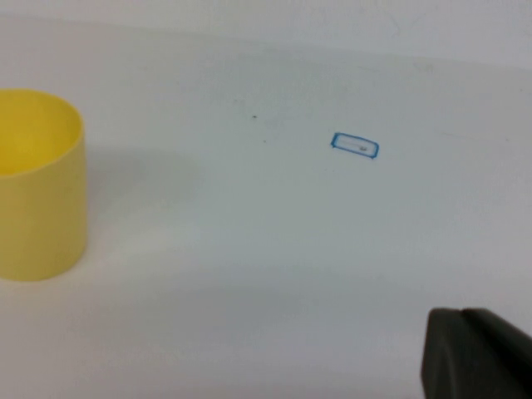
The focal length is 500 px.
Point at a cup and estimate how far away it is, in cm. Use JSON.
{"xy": [36, 187], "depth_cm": 23.8}
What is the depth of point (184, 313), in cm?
28.5
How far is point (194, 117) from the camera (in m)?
0.426
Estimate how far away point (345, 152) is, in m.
0.413
